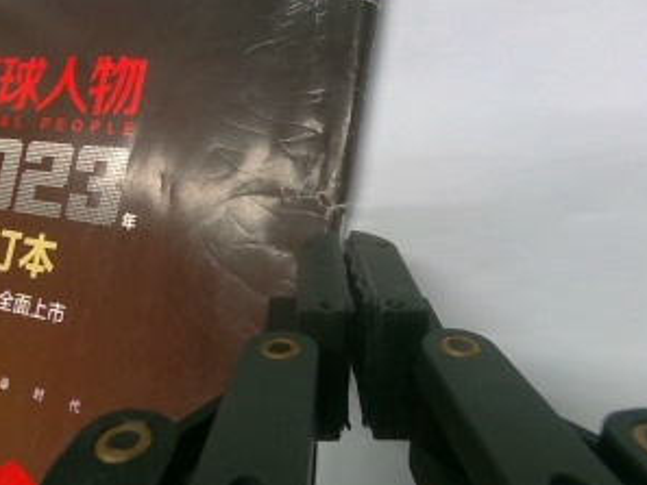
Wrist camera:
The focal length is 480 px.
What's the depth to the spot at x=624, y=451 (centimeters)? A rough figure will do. Around 5 cm.
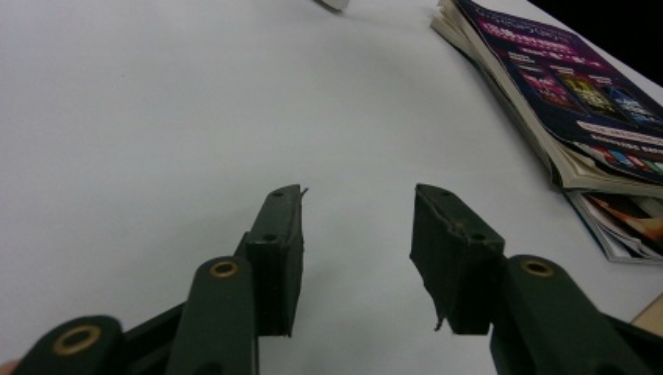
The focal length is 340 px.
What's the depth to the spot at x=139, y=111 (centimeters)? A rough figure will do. Around 16 cm.
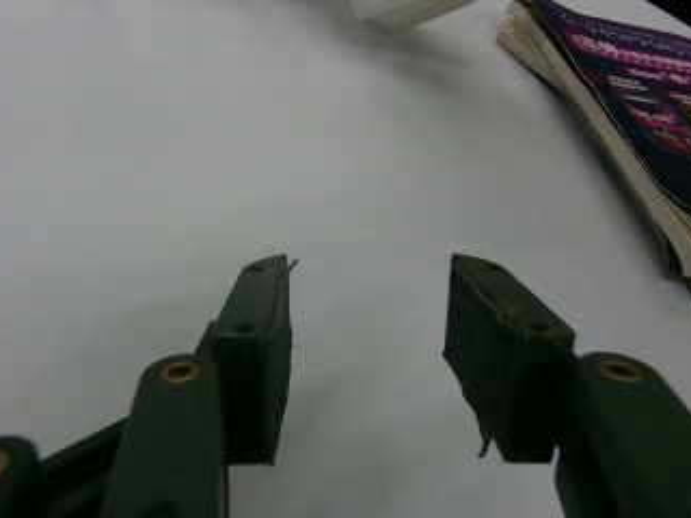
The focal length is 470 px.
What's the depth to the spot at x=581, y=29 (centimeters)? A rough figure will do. Around 32 cm.
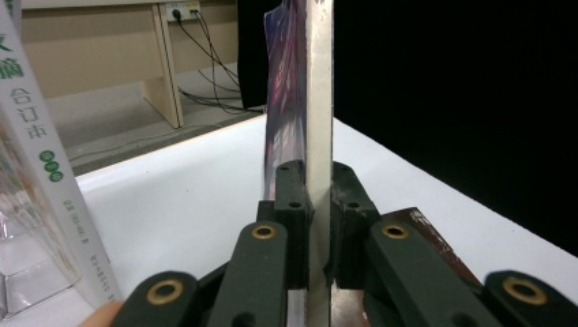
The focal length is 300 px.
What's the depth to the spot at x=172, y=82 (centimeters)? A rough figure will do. Around 161 cm.
